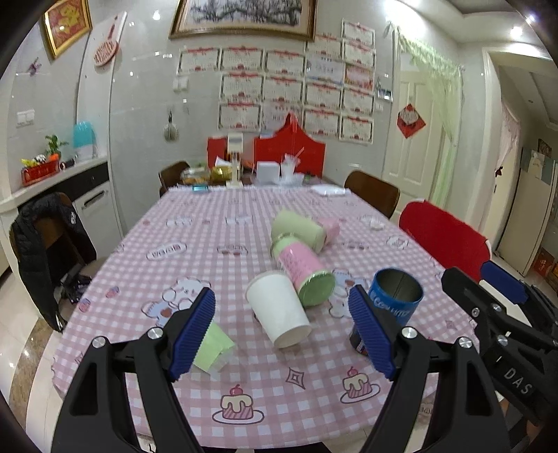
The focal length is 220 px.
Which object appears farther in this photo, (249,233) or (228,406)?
(249,233)

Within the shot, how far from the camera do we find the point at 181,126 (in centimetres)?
115.8

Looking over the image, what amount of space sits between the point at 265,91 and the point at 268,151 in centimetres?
44.6

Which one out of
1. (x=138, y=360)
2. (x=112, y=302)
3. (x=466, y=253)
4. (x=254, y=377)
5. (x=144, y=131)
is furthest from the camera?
(x=144, y=131)

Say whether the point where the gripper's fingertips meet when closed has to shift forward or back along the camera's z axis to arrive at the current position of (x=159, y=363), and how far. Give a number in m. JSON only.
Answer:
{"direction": "back", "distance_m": 0.074}

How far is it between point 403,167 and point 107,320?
2668 mm

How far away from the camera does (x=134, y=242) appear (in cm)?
44.4

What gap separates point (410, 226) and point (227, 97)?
4.105ft

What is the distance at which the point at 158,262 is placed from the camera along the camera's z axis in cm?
39.3

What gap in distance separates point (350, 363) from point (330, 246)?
0.309m

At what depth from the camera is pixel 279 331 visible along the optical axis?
0.234 metres

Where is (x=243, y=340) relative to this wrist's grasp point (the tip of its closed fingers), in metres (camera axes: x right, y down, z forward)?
(-0.050, 0.111, 0.132)

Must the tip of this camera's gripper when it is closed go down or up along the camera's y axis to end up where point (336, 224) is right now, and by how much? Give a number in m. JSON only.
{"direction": "up", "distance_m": 0.055}

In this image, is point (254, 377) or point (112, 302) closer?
point (254, 377)

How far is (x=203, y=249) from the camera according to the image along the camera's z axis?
0.457 metres

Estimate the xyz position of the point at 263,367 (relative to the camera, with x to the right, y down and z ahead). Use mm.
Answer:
(-21, 166, 229)

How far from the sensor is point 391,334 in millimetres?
73

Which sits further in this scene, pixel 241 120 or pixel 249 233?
pixel 241 120

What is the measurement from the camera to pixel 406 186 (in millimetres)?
2141

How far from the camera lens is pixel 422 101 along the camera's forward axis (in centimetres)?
164.2

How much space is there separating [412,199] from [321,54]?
1.815m

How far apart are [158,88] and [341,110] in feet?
4.106

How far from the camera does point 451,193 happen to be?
1.726m

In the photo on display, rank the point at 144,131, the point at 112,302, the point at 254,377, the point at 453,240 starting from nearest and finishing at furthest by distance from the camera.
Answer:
the point at 254,377 → the point at 112,302 → the point at 453,240 → the point at 144,131

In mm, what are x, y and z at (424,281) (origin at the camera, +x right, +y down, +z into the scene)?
(321, 108, 398)

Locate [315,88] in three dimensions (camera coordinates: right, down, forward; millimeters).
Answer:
(226, -960, 1186)

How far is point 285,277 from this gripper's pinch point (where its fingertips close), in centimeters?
16.8
